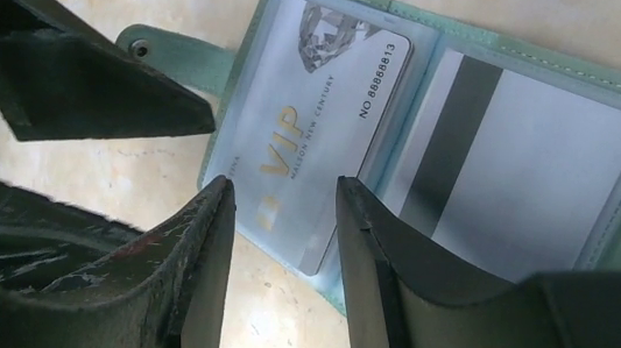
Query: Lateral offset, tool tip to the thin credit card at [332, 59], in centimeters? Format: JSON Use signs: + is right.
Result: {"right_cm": 1.5}
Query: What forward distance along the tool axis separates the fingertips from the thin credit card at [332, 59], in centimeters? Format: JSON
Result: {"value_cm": 4.2}
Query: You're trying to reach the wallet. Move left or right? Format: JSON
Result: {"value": "right"}
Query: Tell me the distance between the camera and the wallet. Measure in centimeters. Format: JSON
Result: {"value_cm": 12.5}
